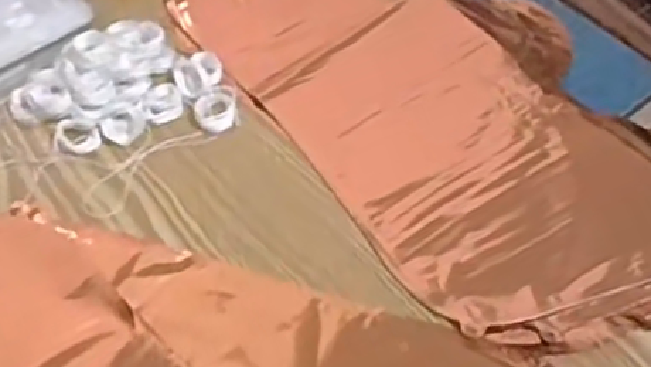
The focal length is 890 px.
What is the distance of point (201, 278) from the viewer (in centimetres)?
49.2

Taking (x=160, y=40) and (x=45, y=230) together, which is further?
(x=160, y=40)

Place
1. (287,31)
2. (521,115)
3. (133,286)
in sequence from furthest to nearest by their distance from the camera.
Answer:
(287,31), (521,115), (133,286)

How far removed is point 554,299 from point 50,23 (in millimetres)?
375

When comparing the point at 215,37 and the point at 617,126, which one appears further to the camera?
the point at 215,37

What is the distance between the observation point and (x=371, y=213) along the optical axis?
514 mm

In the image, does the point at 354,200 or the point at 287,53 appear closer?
the point at 354,200

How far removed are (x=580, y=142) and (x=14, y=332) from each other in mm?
342

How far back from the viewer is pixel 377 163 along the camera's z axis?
0.535 meters

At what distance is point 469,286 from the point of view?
480mm

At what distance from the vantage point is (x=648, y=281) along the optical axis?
1.575 ft

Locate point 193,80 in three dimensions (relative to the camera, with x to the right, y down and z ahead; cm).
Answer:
(-8.5, -6.6, 56.9)

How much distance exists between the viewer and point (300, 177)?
535 millimetres

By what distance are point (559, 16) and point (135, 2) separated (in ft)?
0.994

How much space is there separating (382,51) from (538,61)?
10.6 cm

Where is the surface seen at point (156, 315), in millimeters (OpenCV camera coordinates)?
(-90, 70, 479)

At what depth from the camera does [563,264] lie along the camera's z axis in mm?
488

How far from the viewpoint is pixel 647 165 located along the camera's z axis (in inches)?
20.99

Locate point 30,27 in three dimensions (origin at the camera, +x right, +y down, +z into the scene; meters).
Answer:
(-0.200, -0.106, 0.602)

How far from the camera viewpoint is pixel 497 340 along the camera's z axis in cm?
45.6

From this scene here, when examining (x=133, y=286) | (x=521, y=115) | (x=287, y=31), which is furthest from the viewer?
(x=287, y=31)

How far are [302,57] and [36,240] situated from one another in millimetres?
203

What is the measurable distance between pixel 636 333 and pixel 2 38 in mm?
441
